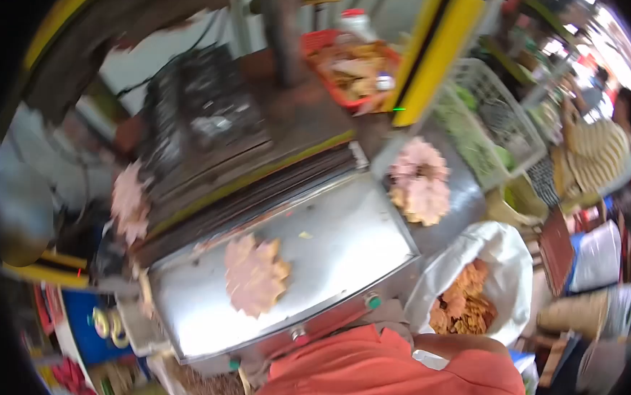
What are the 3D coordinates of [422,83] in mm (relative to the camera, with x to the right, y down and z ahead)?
(98, -108, 170)

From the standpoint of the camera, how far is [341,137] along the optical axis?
36.4 centimetres

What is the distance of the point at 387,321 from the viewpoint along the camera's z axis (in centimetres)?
40.0

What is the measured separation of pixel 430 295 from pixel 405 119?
0.440m

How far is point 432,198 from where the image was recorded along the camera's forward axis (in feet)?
1.208

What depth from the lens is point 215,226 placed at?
358 mm

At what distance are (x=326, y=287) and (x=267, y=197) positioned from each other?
0.899 ft

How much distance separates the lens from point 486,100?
64.4 cm

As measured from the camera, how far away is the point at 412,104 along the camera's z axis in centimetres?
19.9

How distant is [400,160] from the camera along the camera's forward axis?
384 millimetres

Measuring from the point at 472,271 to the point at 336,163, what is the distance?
0.618m

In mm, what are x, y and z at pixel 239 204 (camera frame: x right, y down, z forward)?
(-127, 11, 355)

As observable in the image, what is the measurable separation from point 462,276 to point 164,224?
2.666ft

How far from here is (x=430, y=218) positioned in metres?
0.364

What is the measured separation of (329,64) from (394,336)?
0.598m

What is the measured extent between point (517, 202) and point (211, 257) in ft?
4.225

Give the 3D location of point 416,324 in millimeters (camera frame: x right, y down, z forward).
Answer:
(252, 325, 455)

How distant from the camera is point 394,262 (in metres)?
0.400
